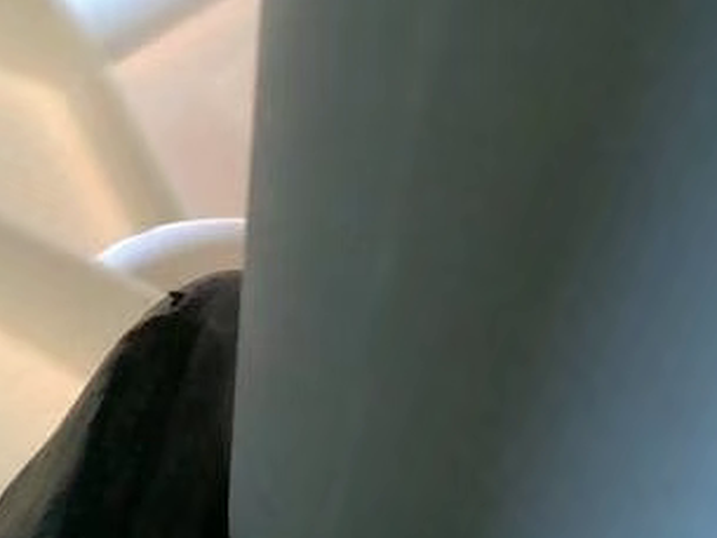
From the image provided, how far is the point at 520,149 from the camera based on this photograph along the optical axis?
0.049m

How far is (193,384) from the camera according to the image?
6.8cm

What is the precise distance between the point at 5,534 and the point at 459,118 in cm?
3.9

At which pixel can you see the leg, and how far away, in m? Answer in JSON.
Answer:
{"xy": [602, 172], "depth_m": 0.049}

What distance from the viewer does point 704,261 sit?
0.050m

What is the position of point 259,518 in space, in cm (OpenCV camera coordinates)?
(-0.6, 1.6, 6.2)

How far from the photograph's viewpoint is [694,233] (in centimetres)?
4.9

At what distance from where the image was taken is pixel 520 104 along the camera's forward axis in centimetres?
4.8

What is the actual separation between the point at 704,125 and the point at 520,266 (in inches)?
0.49

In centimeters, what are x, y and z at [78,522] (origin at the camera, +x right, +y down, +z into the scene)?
(-1.7, 1.6, 6.0)

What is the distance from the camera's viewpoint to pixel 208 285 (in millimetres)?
78

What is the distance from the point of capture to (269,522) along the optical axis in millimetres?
61

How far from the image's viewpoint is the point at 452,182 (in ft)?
0.171
